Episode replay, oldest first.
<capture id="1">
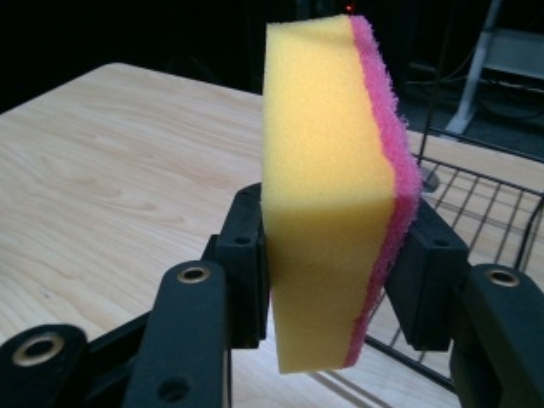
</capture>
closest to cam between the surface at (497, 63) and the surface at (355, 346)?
Should be the surface at (355, 346).
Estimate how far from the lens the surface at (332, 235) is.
Roughly 77mm from the viewpoint.
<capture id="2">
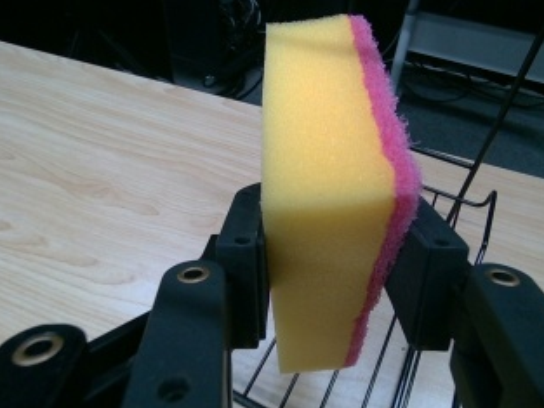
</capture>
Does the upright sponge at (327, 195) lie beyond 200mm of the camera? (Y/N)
N
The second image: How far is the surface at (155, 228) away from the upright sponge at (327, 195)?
I'd say 249mm.
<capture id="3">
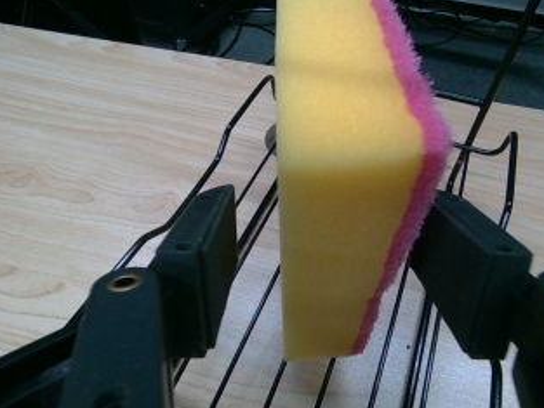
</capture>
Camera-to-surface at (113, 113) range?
Around 307mm.
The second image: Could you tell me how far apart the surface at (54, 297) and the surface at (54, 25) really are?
That's roughly 1381mm.
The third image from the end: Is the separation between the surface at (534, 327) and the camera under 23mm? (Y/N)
N
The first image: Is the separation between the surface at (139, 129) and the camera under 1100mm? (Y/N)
Y
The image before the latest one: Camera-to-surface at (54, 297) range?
259mm, roughly.
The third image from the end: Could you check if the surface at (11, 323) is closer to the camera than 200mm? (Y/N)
N
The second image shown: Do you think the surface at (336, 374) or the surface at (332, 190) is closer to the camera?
The surface at (332, 190), by the look of it.
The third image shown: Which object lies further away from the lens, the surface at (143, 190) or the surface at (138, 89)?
The surface at (138, 89), by depth.
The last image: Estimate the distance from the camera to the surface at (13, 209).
The depth is 251mm.
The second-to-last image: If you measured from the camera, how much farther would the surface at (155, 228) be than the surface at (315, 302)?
206mm.
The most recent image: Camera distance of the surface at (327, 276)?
It's 84mm away.
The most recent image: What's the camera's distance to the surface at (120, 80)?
335mm.
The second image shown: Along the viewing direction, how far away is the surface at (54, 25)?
Roughly 1314mm from the viewpoint.
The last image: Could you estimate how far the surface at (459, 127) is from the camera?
Its depth is about 269mm.
